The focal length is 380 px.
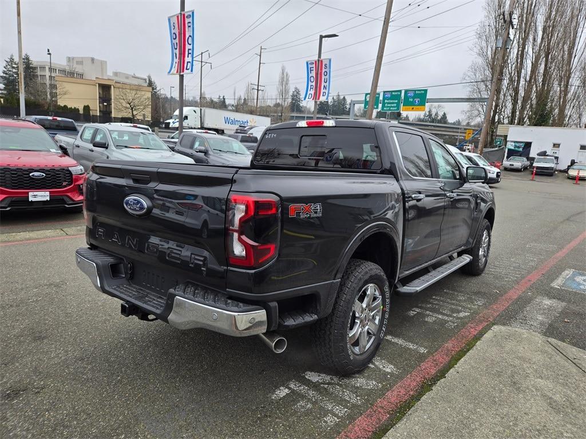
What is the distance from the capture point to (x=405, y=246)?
338 centimetres

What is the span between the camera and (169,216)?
2352 millimetres

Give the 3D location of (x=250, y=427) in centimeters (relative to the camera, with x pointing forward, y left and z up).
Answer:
(227, 25, -124)

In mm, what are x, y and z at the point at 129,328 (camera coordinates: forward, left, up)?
(3389, 1449, -972)

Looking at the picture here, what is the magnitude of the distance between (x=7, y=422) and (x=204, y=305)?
1.37 m

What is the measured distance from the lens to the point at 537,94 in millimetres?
37344

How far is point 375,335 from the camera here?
3.02m

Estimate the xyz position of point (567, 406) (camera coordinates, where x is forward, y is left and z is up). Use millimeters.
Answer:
(2572, -1847, -1258)

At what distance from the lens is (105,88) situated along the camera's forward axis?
229ft

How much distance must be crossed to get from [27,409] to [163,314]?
1017 millimetres

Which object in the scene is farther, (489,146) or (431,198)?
(489,146)

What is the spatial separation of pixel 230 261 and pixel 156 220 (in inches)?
25.0

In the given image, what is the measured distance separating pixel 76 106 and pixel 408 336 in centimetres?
8042

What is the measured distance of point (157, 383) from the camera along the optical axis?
2641 mm

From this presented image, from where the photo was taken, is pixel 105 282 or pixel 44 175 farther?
pixel 44 175

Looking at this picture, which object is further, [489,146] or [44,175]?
[489,146]

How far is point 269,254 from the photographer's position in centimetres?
214

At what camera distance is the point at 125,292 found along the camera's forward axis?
264 centimetres

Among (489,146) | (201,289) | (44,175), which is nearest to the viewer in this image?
(201,289)

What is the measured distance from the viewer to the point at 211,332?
11.1 ft

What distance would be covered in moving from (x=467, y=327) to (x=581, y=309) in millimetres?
1710

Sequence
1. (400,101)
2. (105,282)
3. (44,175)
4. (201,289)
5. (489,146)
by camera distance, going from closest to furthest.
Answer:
(201,289), (105,282), (44,175), (400,101), (489,146)

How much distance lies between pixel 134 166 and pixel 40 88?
65840 mm
